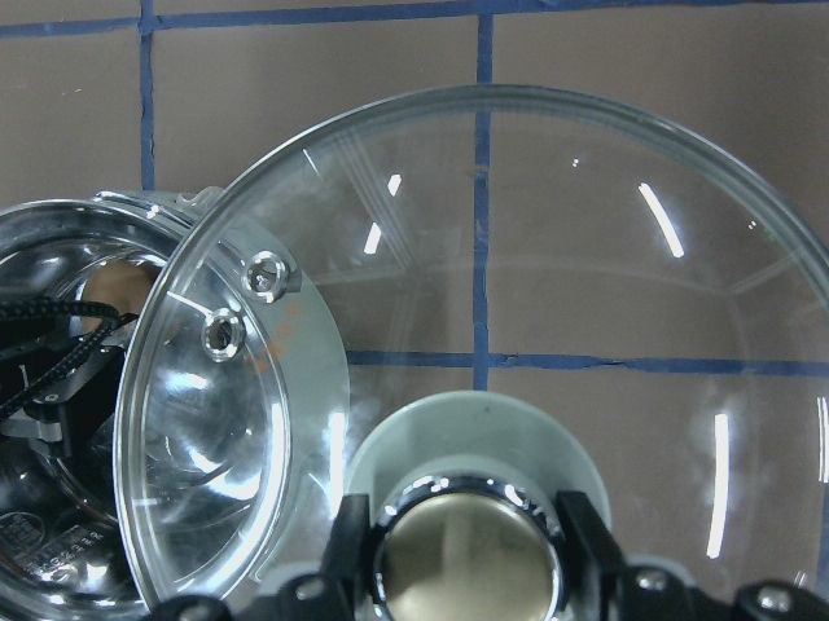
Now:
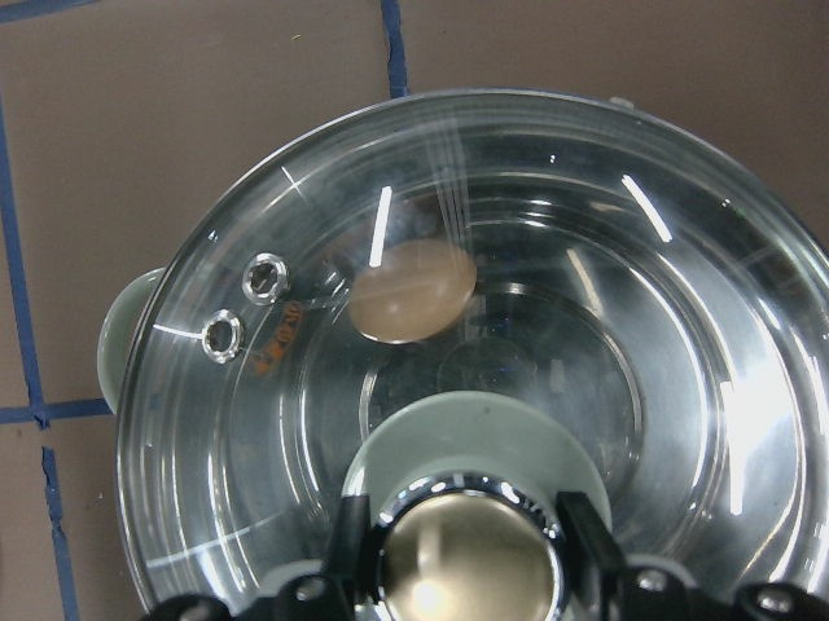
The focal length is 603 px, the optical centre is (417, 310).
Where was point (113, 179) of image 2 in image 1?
out of view
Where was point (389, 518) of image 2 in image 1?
moved
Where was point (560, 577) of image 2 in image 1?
moved
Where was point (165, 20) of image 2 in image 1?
out of view
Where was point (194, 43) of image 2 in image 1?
[6, 84]
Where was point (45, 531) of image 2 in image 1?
out of view
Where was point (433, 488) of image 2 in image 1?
moved
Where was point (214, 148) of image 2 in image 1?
[13, 165]
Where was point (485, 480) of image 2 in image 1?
moved
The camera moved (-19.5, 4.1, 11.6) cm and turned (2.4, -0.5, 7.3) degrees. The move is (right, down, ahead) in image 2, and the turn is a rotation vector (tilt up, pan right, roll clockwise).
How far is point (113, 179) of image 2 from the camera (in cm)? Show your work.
Match in image 1: out of view, so can't triangulate
Depth by eye ~ 35.0 cm
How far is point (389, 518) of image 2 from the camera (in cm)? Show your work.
Match in image 1: it moved, so can't triangulate
Depth by eye ~ 13.8 cm
